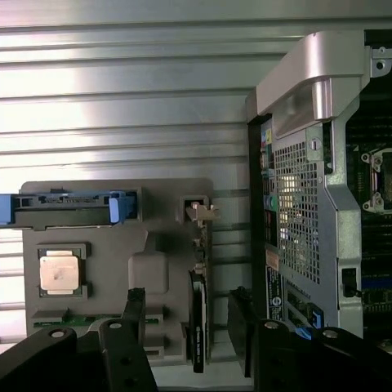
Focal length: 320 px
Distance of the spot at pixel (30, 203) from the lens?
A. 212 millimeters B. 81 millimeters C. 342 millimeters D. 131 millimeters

A

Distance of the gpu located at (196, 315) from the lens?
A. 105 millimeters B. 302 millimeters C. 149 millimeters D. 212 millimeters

B

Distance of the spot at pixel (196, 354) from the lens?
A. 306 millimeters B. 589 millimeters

A

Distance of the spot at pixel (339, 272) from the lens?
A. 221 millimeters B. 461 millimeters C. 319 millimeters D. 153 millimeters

A

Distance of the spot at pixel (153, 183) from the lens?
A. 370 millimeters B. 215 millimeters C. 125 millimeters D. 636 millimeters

A

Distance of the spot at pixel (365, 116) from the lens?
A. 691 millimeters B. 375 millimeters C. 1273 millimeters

B

